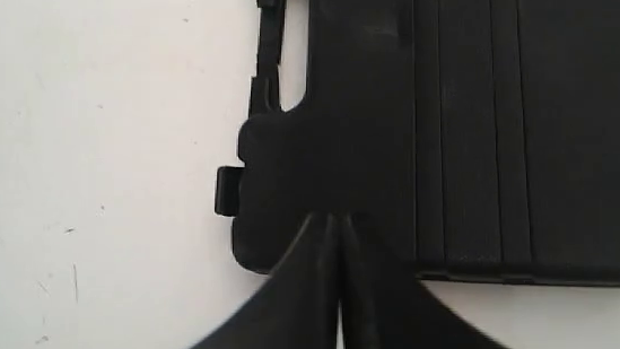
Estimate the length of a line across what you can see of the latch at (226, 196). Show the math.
True size ≈ 2.8 cm
Edge pixels: (224, 216), (230, 167)
Size in the image = √((230 − 224)² + (216 − 167)²) = 49 px
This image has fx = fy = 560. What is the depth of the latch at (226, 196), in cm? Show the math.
Depth = focal length × true size ÷ size in the image = 560 × 2.8 ÷ 49 = 32.0 cm
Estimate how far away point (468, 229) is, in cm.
26.3
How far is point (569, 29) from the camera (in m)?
0.276
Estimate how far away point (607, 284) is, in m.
0.253
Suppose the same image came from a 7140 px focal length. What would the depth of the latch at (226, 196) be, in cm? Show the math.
Depth = focal length × true size ÷ size in the image = 7140 × 2.8 ÷ 49 = 408.0 cm
